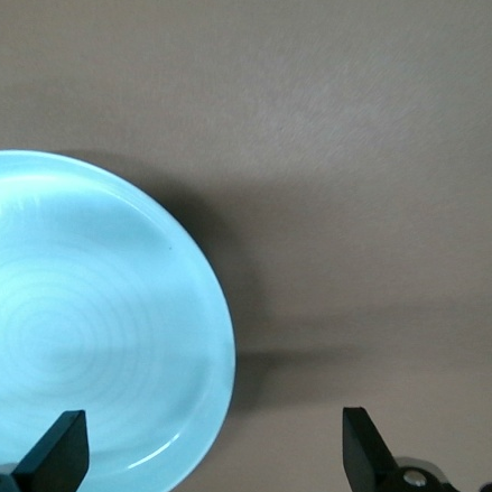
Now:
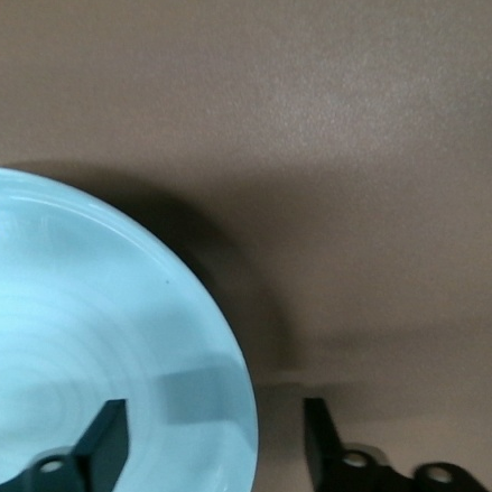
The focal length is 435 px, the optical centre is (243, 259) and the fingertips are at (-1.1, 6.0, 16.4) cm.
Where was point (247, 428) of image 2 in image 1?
[224, 390]
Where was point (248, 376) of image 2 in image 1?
[234, 347]
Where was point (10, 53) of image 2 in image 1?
[58, 66]
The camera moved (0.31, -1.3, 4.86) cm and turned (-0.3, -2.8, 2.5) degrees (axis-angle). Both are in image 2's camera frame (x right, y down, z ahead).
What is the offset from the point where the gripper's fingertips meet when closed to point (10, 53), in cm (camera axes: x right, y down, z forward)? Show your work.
Match in image 1: (58, 66)
Lens distortion: small
Corrected for the turn = (58, 66) rotated by (0.3, 2.8, -2.5) degrees = (74, 75)
Disparity in x = 74 - 10 = 64 px
Pixels from centre = 74 - 243 = -169 px
Depth = (focal length * move right - pixels from centre * move ahead) / disparity = (435 * 0.31 - (-169) * 4.86) / 64 = (134.85 - (-821.34)) / 64 = 956.19 / 64 = 14.9 cm
Right of the camera ≈ -8.1 cm
Down from the camera ≈ -7.2 cm
From the fingertips = (right, down, depth) - fingertips = (-8.1, -7.2, 14.9) - (-1.1, 6.0, 16.4) = (-7.0, -13.2, -1.5) cm
Between the fingers? no
